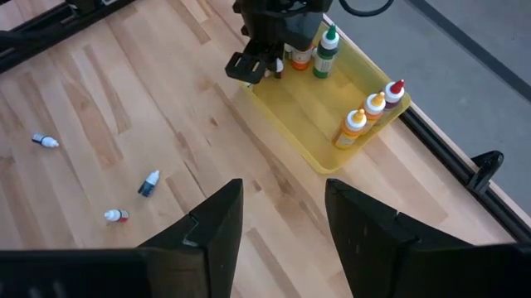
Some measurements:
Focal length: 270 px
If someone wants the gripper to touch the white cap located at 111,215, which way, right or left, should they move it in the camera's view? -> left
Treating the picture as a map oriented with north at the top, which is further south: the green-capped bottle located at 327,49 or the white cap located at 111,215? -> the white cap
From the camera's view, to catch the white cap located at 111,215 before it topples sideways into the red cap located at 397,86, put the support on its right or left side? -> right
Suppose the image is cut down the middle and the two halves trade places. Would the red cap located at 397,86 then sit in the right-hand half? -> no
